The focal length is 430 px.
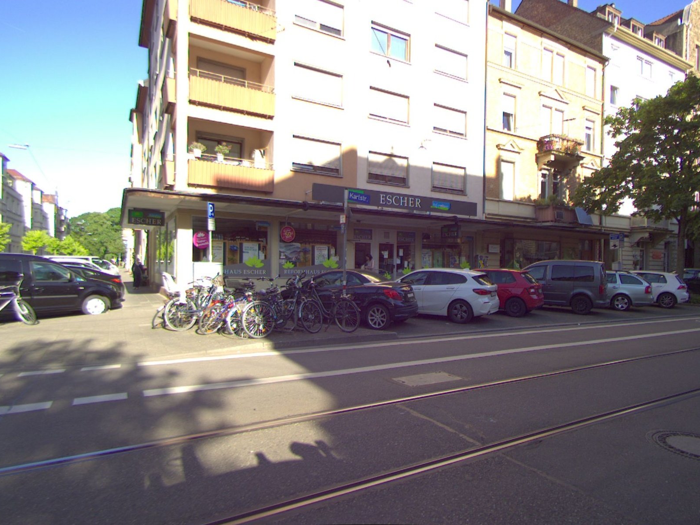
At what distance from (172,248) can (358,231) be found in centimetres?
760

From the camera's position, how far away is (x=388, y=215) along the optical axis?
19030 millimetres

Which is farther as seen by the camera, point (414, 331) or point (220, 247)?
point (220, 247)

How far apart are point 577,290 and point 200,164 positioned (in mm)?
13908

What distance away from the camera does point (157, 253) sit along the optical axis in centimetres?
2149

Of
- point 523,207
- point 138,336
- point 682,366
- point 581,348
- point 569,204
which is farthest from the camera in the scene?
point 523,207

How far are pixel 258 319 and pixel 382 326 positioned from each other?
3143 mm

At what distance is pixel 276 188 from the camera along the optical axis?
17020 mm

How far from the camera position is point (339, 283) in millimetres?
9501

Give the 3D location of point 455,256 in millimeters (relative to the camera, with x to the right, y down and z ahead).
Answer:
(5583, -315, 22509)

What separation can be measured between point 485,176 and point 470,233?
10.4 feet

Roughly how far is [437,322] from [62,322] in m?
9.06

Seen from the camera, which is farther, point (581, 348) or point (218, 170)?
point (218, 170)

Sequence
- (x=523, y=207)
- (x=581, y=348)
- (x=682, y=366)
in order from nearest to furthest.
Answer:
(x=682, y=366)
(x=581, y=348)
(x=523, y=207)

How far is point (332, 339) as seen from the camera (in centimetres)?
870

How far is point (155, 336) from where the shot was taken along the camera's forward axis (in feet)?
28.1

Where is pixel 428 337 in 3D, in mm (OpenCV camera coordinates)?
(1660, 1528, 8977)

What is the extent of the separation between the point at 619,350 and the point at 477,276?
4636 mm

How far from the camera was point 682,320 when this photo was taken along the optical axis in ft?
41.1

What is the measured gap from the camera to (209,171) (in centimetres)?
1561

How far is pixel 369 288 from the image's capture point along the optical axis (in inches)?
410

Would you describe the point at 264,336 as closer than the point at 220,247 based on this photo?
Yes

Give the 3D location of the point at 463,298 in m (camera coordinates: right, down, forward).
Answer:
(3.11, 0.95, 11.64)
